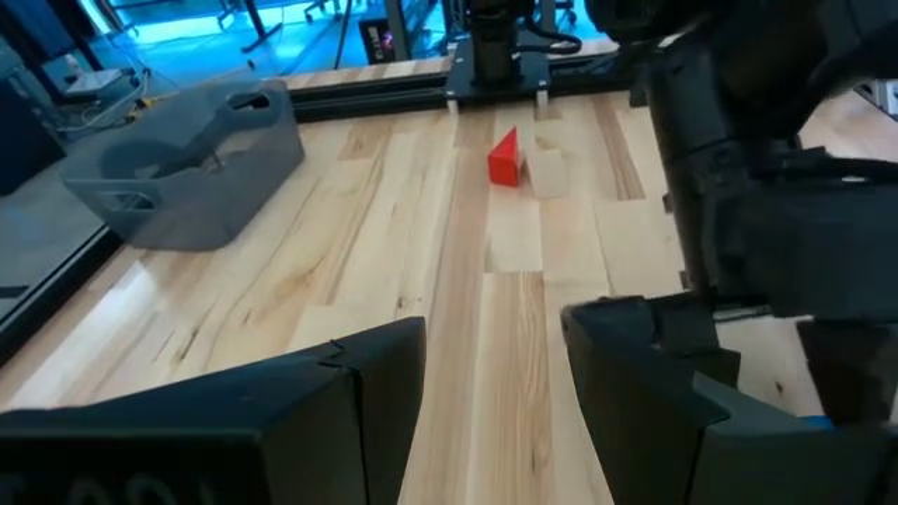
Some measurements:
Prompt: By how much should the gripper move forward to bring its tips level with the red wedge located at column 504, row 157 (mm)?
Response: ~319 millimetres.

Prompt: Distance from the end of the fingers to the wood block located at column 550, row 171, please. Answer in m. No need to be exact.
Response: ~0.34 metres.

